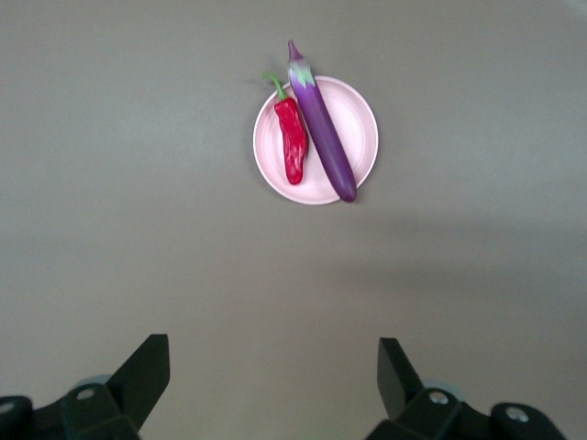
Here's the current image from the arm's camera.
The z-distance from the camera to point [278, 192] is 58.3 centimetres.
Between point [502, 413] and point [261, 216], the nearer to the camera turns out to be point [502, 413].
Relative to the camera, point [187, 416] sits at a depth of 67.1 centimetres.
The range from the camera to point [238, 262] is 62.3 centimetres.
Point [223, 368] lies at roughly 65.4 centimetres from the camera.
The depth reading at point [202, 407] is 66.7 centimetres.
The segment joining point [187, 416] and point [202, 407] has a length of 3.6 centimetres.
